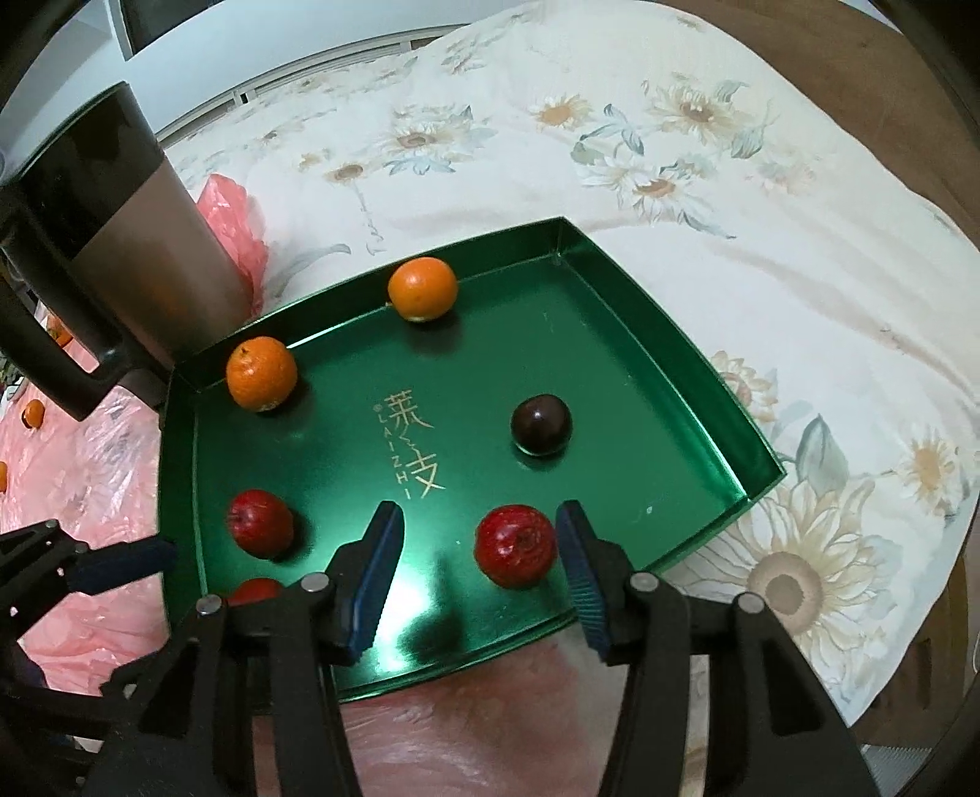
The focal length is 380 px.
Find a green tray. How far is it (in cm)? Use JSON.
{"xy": [692, 355], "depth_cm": 17.6}
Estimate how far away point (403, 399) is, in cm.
20.5
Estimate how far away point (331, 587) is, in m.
0.075
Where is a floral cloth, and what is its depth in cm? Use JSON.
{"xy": [674, 153], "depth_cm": 31.5}
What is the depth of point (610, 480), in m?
0.173
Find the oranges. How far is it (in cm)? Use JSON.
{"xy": [261, 373], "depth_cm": 18.4}
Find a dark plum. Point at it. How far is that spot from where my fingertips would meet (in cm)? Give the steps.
Where the fingertips would meet: pixel (482, 515), depth: about 12.9 cm
Dark plum: pixel (541, 423), depth: about 16.6 cm
Forward = object depth - fingertip depth = 16.6 - 12.9 = 3.7 cm
Right of the fingertips: about 2.6 cm
Down from the fingertips: about -3.1 cm
Straight-line distance = sqrt(forward^2 + right^2 + down^2) = sqrt(3.7^2 + 2.6^2 + (-3.1)^2) = 5.5 cm
